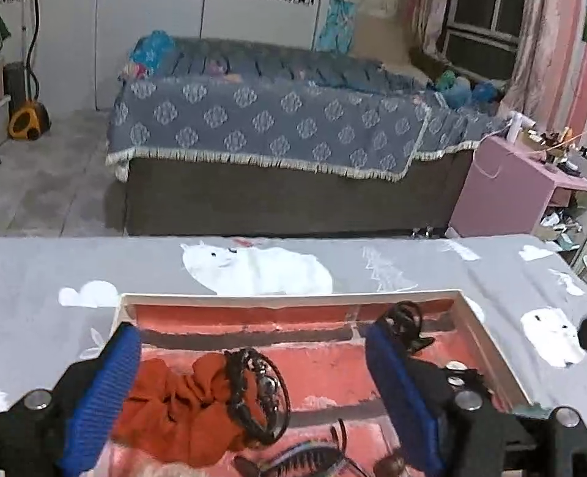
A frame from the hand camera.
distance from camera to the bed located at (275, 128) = 137.9 centimetres.
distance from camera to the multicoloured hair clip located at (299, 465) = 21.0 centimetres.
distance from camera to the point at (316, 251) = 44.6 centimetres.
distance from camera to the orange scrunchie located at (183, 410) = 21.7 centimetres.
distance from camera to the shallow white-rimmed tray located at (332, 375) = 30.0 centimetres.
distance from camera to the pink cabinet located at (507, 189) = 158.7 centimetres.
